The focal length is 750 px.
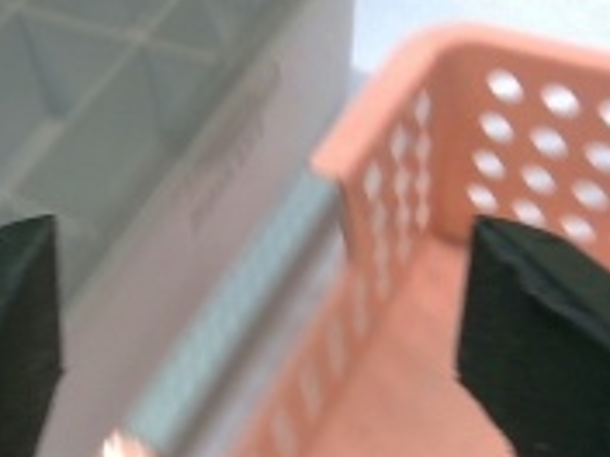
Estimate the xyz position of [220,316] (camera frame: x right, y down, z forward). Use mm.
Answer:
(-19, 19, 163)

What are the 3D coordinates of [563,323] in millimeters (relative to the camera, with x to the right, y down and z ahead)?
(26, 10, 82)

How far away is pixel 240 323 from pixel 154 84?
0.132 m

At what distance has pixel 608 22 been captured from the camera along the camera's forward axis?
335mm

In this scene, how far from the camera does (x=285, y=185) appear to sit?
0.910 feet

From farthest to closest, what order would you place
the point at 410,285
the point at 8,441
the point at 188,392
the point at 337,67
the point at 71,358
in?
the point at 337,67 → the point at 410,285 → the point at 71,358 → the point at 188,392 → the point at 8,441

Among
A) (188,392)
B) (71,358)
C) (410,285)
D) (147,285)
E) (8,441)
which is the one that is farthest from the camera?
(410,285)

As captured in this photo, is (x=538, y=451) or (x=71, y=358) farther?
(x=71, y=358)

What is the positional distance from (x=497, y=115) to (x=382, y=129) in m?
0.048

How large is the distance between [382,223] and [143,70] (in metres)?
0.105

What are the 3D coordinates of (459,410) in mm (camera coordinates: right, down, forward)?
(45, 54, 233)

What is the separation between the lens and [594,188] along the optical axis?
0.230 metres

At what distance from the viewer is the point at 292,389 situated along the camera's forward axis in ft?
0.644

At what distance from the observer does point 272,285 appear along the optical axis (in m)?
0.169

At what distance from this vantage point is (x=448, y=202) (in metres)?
0.259

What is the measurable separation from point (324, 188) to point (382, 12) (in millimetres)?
193

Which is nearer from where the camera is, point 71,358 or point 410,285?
point 71,358

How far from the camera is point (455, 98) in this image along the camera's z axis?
0.226 m

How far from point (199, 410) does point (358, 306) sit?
0.079 m

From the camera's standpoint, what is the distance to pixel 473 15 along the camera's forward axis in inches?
13.56

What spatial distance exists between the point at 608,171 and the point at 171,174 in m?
0.122

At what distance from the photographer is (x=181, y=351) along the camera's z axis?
15.9cm

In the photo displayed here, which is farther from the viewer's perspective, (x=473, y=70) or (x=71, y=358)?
(x=473, y=70)
